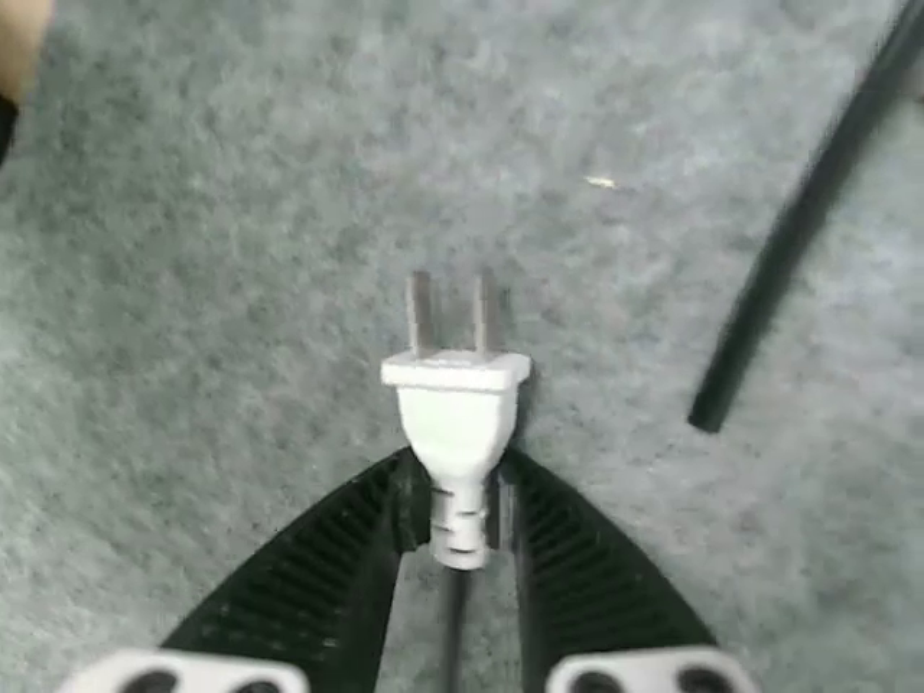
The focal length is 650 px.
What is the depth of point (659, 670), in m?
0.073
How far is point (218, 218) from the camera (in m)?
0.127
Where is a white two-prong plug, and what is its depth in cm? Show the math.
Pixel: (456, 396)
Opposite edges: (398, 404), (512, 430)
Size in pixels = sqrt((512 - 398)^2 + (430 - 404)^2) = 117 px
Actual size: about 2.0 cm
Depth = focal length * actual size / size in pixels = 650 * 2.0 / 117 = 11.1 cm
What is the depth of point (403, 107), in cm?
11.3
